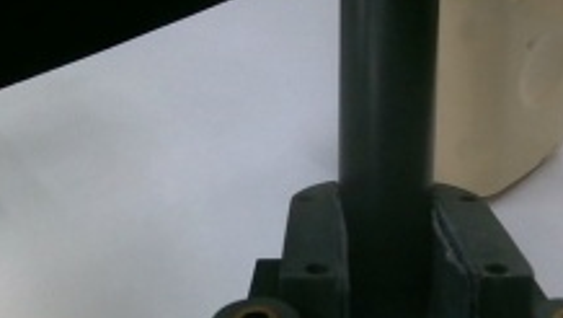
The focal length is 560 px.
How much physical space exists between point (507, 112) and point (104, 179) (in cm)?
23.9

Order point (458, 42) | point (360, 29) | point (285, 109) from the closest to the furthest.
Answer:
point (360, 29), point (458, 42), point (285, 109)

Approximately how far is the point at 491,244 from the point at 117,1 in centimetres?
82.7

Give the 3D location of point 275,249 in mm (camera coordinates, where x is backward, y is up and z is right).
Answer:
(-271, -44, -2)

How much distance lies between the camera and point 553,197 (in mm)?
258

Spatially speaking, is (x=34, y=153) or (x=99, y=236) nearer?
(x=99, y=236)

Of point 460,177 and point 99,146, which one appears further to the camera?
point 99,146

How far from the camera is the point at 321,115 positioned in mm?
363

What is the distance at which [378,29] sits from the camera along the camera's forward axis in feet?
0.25

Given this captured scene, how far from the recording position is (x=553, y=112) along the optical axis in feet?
0.84

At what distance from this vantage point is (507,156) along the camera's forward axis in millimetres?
251

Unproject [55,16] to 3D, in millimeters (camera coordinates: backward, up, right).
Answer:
(-788, 188, -298)

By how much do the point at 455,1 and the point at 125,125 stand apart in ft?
0.87

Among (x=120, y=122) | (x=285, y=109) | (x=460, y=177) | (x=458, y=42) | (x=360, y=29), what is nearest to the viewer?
(x=360, y=29)

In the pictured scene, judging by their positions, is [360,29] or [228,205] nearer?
[360,29]

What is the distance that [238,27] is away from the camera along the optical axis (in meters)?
0.51

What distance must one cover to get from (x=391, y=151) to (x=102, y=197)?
0.29 metres

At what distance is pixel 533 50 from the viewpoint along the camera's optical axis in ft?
0.74

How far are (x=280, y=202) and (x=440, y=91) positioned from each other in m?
0.11

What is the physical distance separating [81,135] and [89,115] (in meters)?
0.03

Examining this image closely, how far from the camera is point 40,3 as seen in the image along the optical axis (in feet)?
2.54

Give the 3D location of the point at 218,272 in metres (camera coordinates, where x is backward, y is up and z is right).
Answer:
(-0.267, -0.054, -0.029)

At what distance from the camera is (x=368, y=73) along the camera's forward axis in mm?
77
